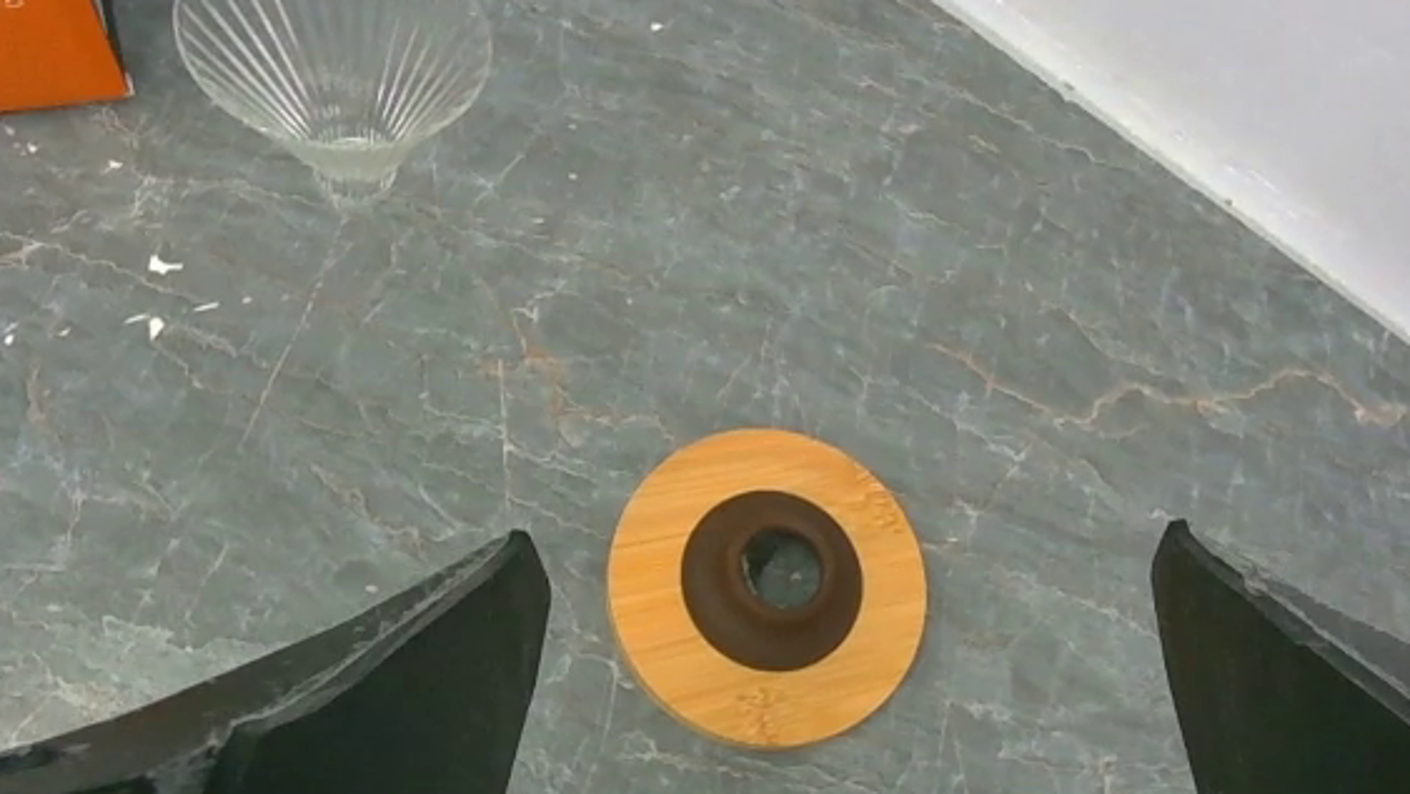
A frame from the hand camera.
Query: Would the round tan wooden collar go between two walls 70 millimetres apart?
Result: No
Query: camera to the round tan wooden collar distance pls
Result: 384 millimetres
